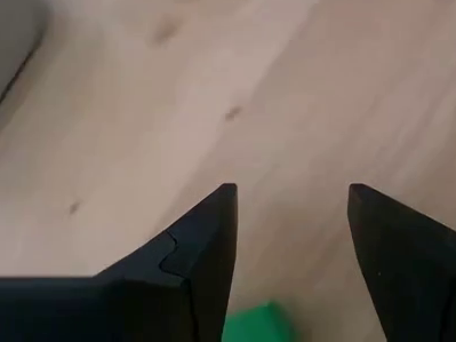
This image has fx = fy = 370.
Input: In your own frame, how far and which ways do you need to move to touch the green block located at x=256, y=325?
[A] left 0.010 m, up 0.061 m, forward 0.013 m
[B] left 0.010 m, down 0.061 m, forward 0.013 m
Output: [B] left 0.010 m, down 0.061 m, forward 0.013 m
